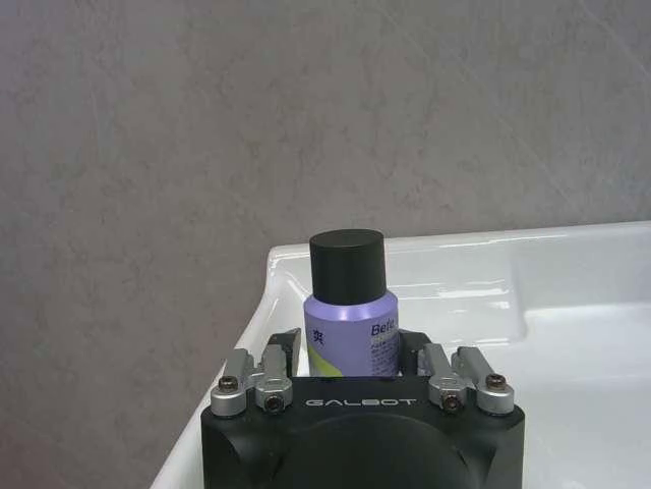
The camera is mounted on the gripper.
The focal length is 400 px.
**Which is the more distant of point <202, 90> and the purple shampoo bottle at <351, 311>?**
Point <202, 90> is the more distant one.

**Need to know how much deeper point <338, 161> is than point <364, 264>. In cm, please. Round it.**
Close to 19 centimetres.

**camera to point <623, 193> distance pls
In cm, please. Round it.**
It's roughly 35 centimetres from the lens.

